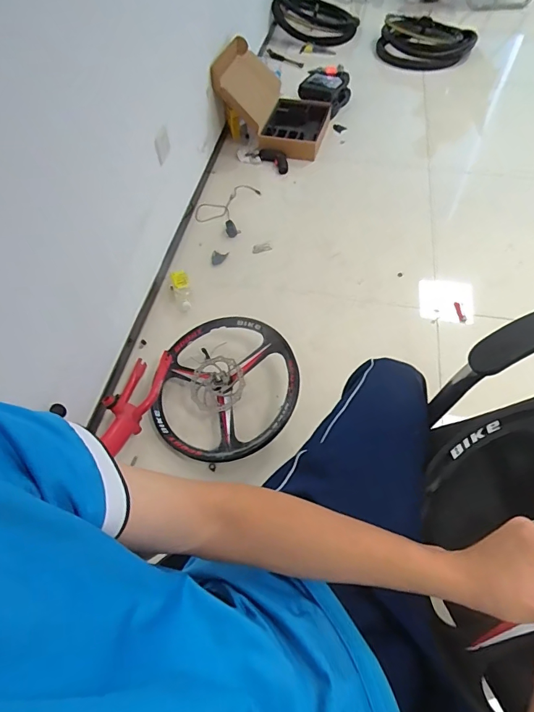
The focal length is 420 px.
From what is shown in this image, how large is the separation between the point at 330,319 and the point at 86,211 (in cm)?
93.8

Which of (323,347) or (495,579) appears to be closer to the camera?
(495,579)

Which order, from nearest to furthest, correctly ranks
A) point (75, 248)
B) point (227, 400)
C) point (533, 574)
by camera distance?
point (533, 574) → point (75, 248) → point (227, 400)

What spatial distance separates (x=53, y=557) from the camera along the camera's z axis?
25.0cm

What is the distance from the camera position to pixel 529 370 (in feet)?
4.209

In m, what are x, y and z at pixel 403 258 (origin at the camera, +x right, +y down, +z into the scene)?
(0.473, -0.336, 1.467)

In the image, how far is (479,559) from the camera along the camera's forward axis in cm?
37.8

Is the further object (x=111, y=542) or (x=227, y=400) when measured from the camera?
(x=227, y=400)

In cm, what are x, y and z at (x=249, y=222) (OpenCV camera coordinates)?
(-6.9, -52.3, 165.8)

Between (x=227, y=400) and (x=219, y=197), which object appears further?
(x=219, y=197)

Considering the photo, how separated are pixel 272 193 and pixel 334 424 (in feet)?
4.594

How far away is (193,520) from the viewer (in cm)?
36.0

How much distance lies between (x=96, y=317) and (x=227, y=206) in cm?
100.3

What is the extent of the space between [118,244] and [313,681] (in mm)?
791

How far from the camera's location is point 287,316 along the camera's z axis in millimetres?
1455

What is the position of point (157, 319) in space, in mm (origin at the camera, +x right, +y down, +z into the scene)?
(-365, -120, 1412)

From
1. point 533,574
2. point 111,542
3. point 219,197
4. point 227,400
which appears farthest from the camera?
point 219,197

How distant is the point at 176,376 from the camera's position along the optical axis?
1208 millimetres

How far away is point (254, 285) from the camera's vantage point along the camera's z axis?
1.475 meters

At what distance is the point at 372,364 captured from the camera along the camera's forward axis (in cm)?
68.4

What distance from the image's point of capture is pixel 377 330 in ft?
4.629

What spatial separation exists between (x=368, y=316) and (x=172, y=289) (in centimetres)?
67.2

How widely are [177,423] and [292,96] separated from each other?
1.751 metres
